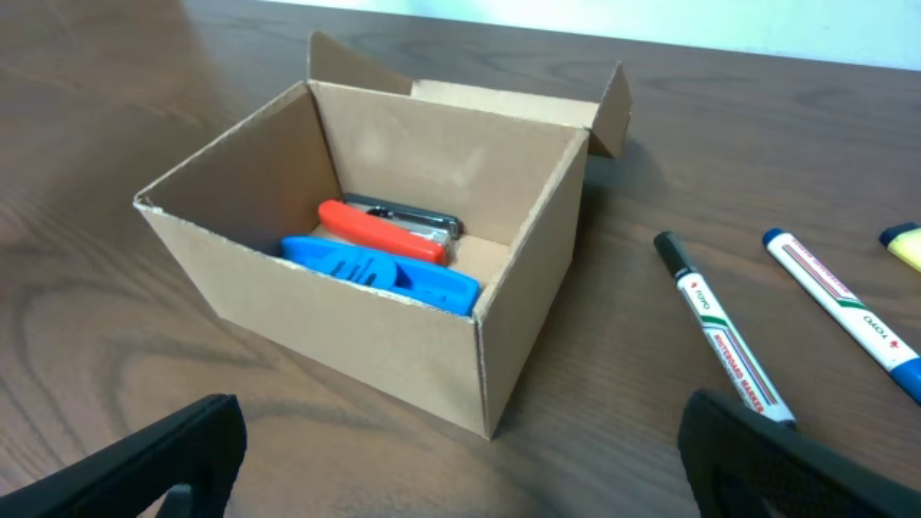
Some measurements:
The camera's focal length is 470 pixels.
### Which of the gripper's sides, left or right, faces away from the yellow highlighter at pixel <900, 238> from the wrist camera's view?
left

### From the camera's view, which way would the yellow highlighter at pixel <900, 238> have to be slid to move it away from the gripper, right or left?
right

